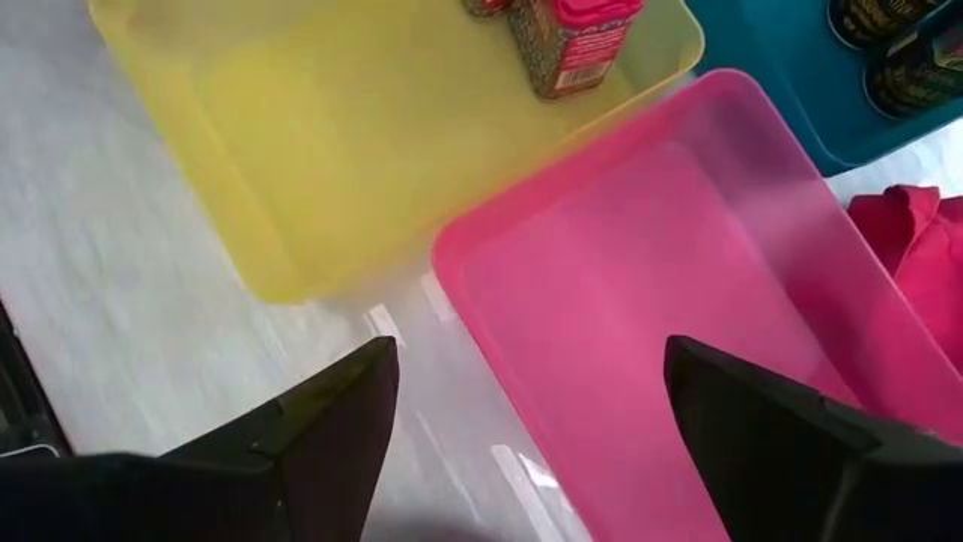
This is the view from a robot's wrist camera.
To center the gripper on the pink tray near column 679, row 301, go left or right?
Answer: Relative to the gripper, the pink tray near column 679, row 301 is on the right.
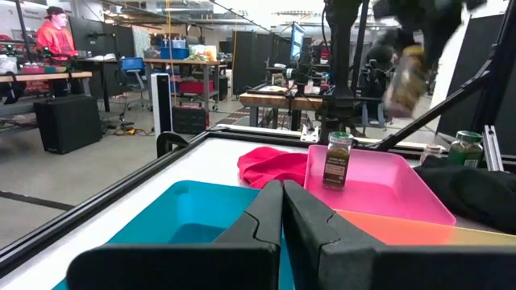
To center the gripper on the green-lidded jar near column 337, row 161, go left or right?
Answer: Relative to the gripper, the green-lidded jar near column 337, row 161 is on the right.
